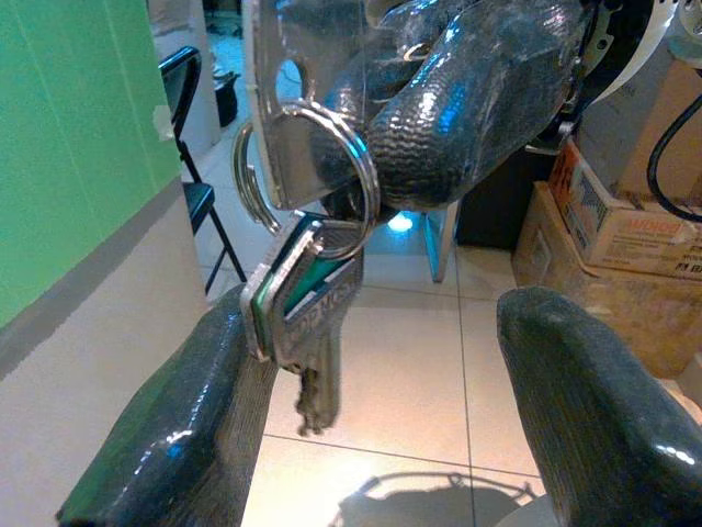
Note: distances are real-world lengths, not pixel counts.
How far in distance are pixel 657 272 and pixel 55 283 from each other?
1.111 m

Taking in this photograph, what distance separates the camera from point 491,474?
933 mm

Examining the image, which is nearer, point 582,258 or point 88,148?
point 88,148

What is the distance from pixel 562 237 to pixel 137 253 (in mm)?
1002

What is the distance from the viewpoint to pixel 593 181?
3.448 ft

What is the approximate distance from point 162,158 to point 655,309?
3.527ft

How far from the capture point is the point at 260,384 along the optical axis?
75mm

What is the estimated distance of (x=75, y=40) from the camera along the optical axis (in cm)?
41.9

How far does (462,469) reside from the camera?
36.70 inches

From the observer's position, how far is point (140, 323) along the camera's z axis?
618 mm

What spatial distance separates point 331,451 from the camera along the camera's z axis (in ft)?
3.119

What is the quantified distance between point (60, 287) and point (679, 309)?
1.190m

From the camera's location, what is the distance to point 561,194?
1.245 metres

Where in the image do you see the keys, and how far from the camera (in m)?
[306,298], 0.079 m

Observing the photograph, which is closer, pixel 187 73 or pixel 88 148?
pixel 88 148

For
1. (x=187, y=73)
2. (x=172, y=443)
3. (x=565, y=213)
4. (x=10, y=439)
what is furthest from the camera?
(x=565, y=213)

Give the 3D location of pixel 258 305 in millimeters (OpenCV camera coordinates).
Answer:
(-16, 7, 73)

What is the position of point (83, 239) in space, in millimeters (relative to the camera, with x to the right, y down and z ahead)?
(-287, -27, 460)
